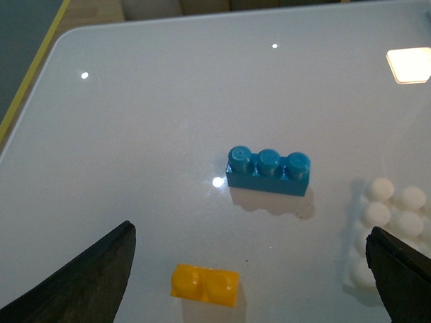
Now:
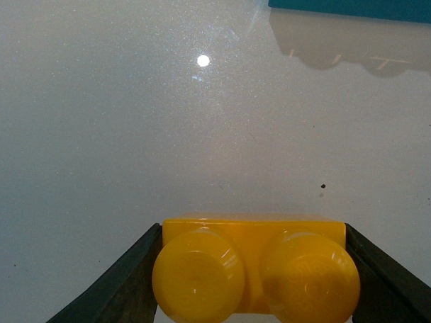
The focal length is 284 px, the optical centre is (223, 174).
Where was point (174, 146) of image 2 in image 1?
[186, 242]
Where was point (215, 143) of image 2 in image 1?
[204, 241]
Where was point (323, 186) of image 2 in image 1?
[247, 260]
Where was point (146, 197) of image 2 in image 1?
[172, 264]
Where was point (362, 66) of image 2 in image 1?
[267, 211]
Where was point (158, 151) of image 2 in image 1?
[179, 244]
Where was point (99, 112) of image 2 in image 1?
[156, 226]
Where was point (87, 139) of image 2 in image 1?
[149, 237]
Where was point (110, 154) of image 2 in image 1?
[159, 244]
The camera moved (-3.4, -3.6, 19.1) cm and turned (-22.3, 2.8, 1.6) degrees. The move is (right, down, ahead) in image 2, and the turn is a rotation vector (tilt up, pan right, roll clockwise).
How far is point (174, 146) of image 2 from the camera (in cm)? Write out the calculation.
In image 1: (186, 242)
Lens distortion: small
Without the rotation = (186, 242) rotated by (22.3, -2.8, -1.6) degrees = (173, 131)
Shift in y = 131 - 146 = -15 px
Pixels from centre = 131 - 174 = -43 px
Depth = (focal length · move down - pixels from centre · move ahead) / shift = (284 · (-3.6) - (-43) · 19.1) / (-15) = (-1022.4 - (-821.3)) / (-15) = -201.1 / (-15) = 13.4 cm
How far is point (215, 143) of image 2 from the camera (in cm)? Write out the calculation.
In image 1: (204, 241)
Lens distortion: small
Without the rotation = (204, 241) rotated by (22.3, -2.8, -1.6) degrees = (191, 130)
Shift in x = 191 - 215 = -24 px
Pixels from centre = 191 - 223 = -32 px
Depth = (focal length · move right - pixels from centre · move ahead) / shift = (284 · (-3.4) - (-32) · 19.1) / (-24) = (-965.6 - (-611.2)) / (-24) = -354.4 / (-24) = 14.8 cm
